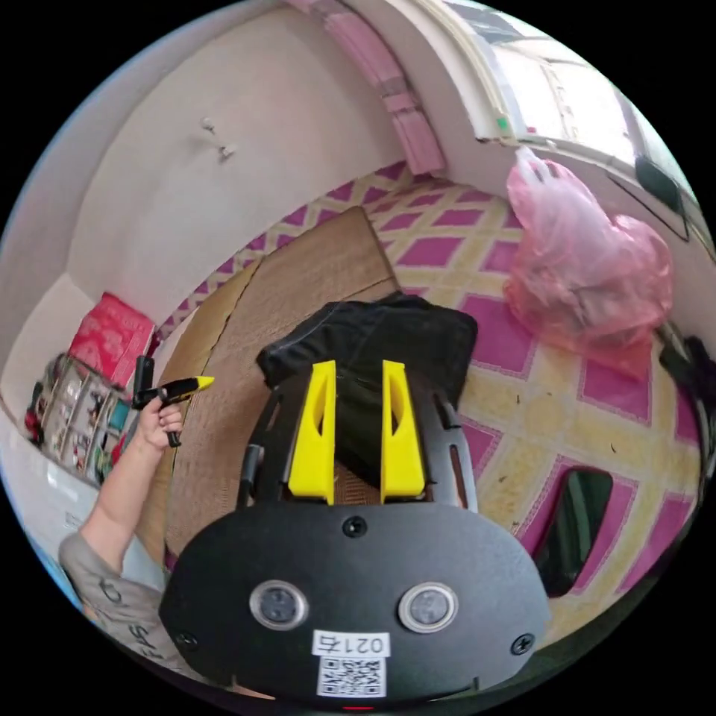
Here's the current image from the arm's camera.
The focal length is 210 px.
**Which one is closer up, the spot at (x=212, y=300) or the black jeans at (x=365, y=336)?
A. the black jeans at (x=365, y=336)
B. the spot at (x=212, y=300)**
A

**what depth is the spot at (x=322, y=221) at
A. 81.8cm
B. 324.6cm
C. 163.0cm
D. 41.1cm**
C

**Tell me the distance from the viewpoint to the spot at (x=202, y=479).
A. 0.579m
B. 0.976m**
A

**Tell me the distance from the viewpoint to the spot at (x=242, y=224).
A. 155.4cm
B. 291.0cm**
A

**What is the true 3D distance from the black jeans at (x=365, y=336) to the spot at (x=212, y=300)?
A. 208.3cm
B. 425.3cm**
A

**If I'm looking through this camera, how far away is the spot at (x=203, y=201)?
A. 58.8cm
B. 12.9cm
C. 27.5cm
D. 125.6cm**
D

